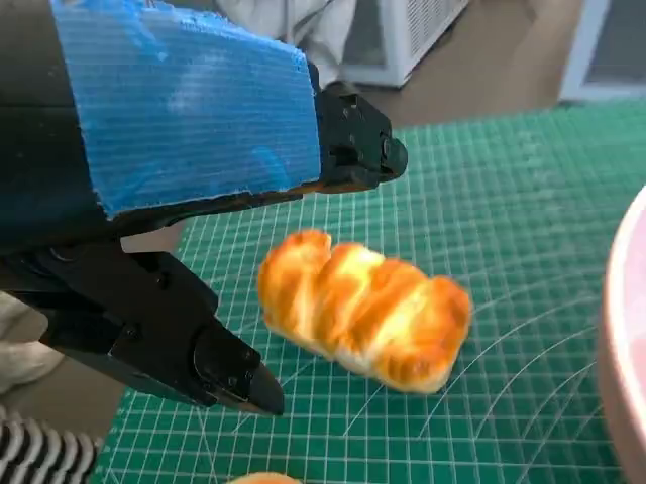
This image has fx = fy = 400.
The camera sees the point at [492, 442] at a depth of 0.18 meters.
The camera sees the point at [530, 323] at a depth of 0.21 meters.
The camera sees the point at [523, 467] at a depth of 0.17 meters.
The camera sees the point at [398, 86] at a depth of 1.36 meters.
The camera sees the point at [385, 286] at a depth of 0.19 meters.
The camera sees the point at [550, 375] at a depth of 0.19 meters.
